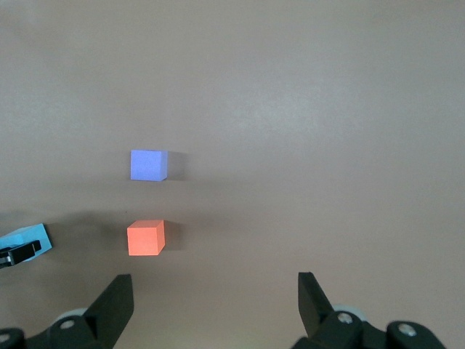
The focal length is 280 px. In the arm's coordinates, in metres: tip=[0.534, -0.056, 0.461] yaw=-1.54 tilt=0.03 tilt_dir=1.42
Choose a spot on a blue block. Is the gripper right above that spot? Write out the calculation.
Blue block: pixel (149, 163)
Spot straight below the gripper: (233, 179)
Offset right in the picture ~ -0.163 m
Offset up in the picture ~ 0.042 m
Picture right, in the arm's axes = (cos(yaw), sin(yaw)) = (cos(-1.54), sin(-1.54)) = (0.031, -1.000)
Picture up, in the arm's axes = (-sin(yaw), cos(yaw)) = (1.000, 0.031)
Move = offset right * picture right + offset up * picture up = -0.163 * (0.031, -1.000) + 0.042 * (1.000, 0.031) = (0.037, 0.164) m
New position = tip + move = (0.534, -0.056) + (0.037, 0.164) = (0.571, 0.108) m
Length of the move = sqrt(0.037**2 + 0.164**2) = 0.168 m
Lined up (within 0.02 m)? 0.168 >= 0.02, so no
